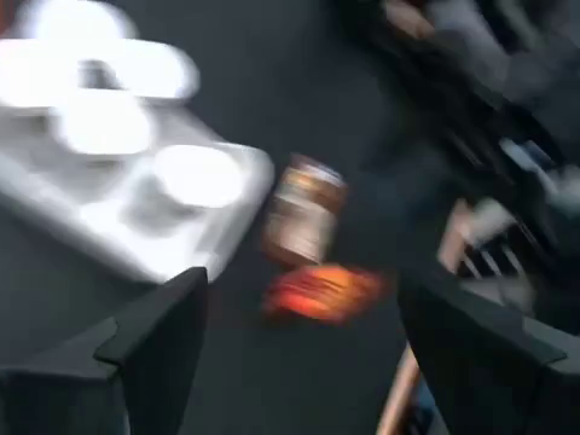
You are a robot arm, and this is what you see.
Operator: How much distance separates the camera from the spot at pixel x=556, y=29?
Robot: About 31 centimeters.
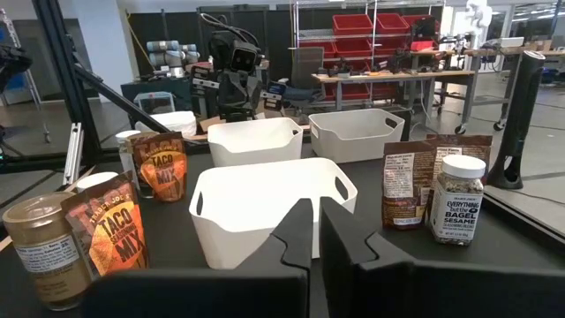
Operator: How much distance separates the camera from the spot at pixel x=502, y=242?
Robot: About 36 centimeters.
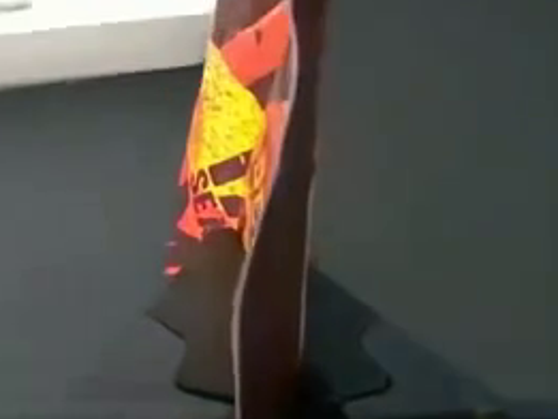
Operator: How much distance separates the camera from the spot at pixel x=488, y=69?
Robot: About 31 centimeters.
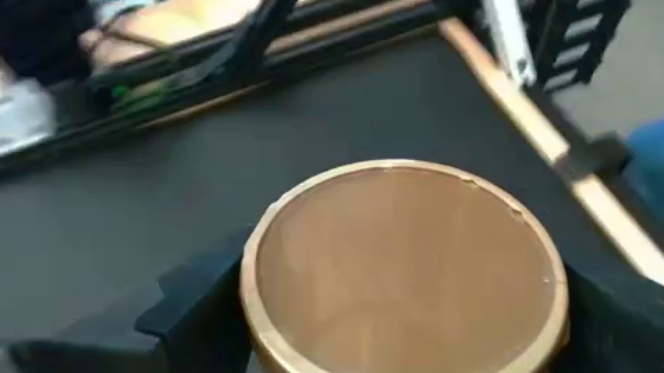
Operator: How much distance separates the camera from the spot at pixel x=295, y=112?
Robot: About 40 centimeters.
